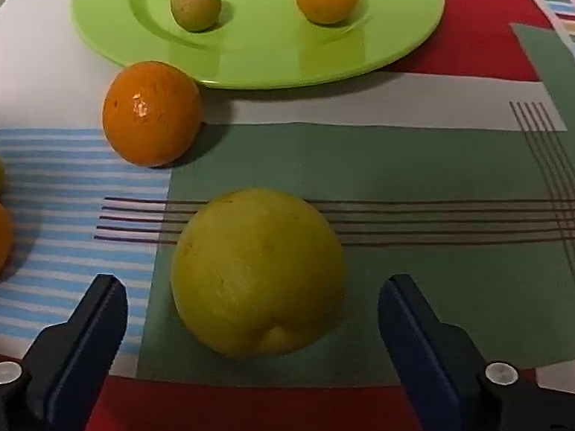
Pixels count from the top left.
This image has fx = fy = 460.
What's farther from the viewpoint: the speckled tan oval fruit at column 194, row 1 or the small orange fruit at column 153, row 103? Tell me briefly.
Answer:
The speckled tan oval fruit.
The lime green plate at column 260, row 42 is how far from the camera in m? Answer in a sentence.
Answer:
The depth is 0.229 m.
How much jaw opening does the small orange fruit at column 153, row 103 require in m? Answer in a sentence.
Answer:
I'd put it at 0.038 m.
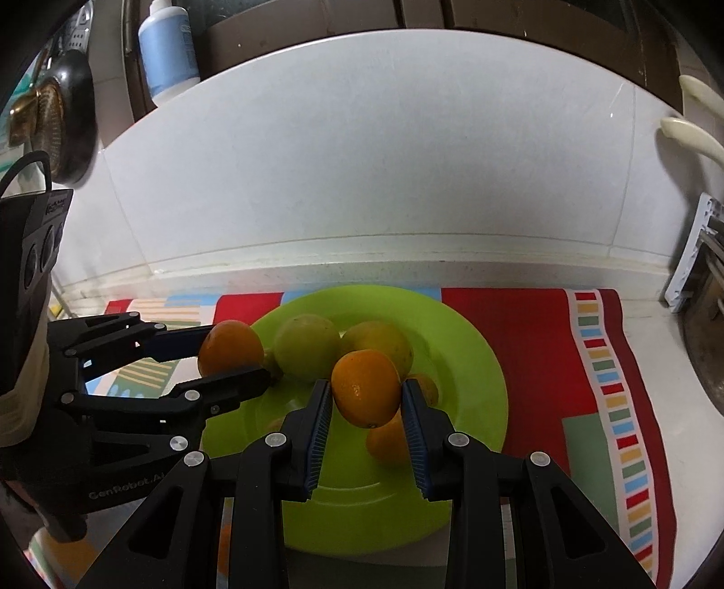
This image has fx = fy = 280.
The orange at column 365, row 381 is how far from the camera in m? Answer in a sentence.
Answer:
The depth is 0.109 m.
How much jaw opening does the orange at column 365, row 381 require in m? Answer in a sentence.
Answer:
I'd put it at 0.028 m.
